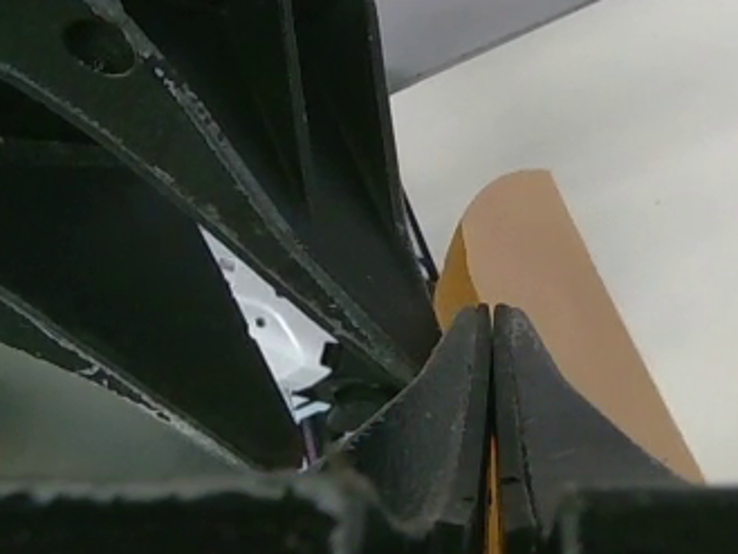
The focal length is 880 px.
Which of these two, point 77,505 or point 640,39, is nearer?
point 77,505

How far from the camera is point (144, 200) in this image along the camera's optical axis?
7.51 inches

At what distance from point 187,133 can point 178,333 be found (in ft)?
0.19

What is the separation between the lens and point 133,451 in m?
0.65

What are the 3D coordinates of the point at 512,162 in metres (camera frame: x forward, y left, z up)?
(0.658, -0.109, 0.087)

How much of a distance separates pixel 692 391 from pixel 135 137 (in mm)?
478

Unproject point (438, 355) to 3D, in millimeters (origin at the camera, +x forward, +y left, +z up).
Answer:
(119, -10, -10)

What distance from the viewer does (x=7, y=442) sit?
690 millimetres

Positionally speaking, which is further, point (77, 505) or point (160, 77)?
point (160, 77)

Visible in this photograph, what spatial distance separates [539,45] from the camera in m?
0.70

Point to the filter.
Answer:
(546, 279)

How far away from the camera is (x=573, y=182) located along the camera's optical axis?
632mm

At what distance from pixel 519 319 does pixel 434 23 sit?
64.5 centimetres

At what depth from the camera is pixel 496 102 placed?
0.69 m

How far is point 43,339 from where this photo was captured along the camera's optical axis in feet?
0.55

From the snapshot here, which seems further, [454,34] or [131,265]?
[454,34]

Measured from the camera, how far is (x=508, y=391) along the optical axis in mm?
103
